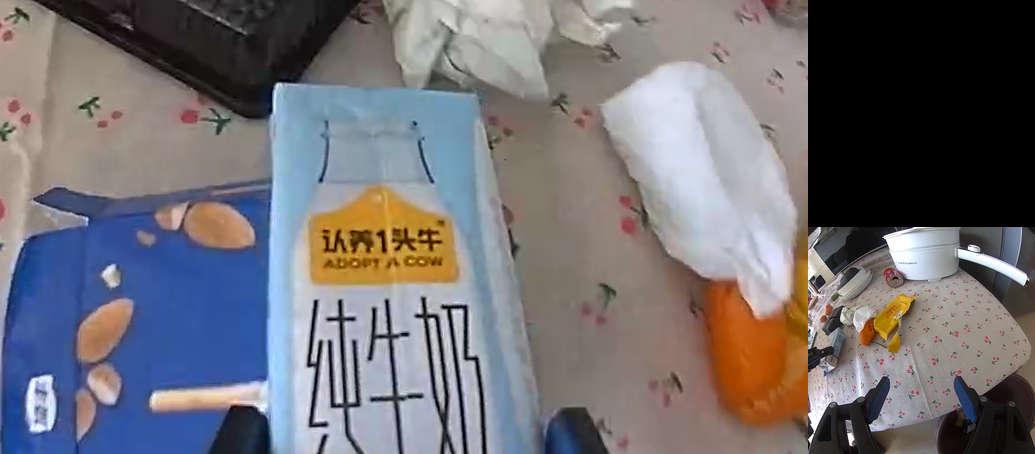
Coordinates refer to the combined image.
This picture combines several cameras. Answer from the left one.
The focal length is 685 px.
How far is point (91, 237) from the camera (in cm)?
15.4
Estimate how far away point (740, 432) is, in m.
0.19
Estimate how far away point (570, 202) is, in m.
0.21
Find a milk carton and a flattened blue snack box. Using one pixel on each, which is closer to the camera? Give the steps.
Milk carton: pixel (396, 354), depth ≈ 11.2 cm
Flattened blue snack box: pixel (112, 354), depth ≈ 14.6 cm
Comparison: 11.2 < 14.6
Closer to the camera: milk carton
